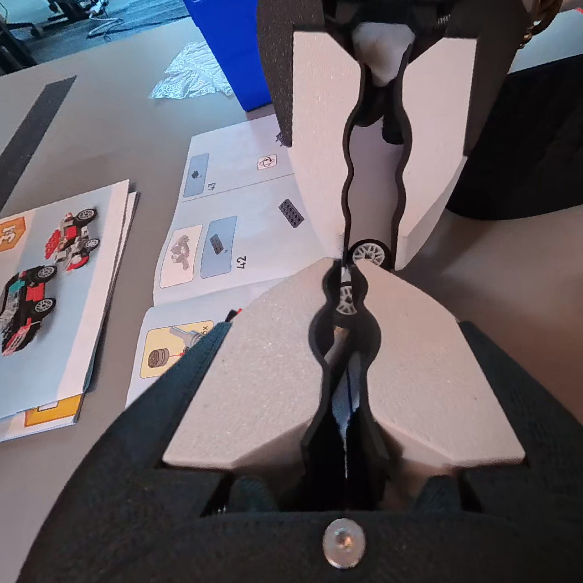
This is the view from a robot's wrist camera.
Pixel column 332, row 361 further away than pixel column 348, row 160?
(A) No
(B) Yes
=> B
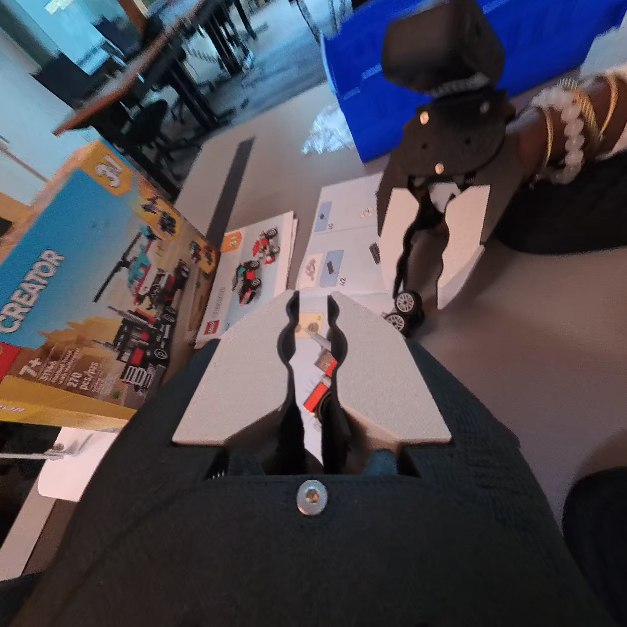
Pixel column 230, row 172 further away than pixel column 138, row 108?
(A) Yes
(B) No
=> B
